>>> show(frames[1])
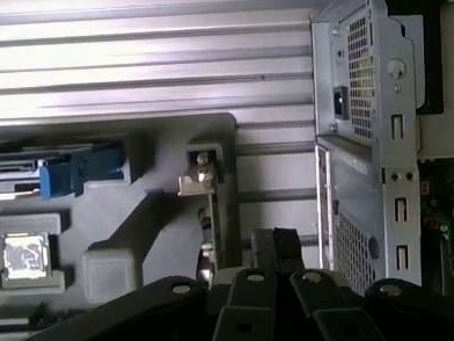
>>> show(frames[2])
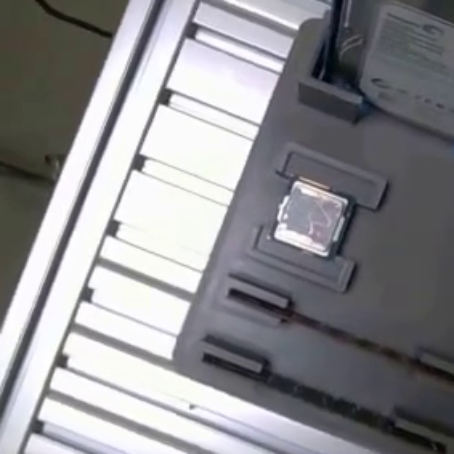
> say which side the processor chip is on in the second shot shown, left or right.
right
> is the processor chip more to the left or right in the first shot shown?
left
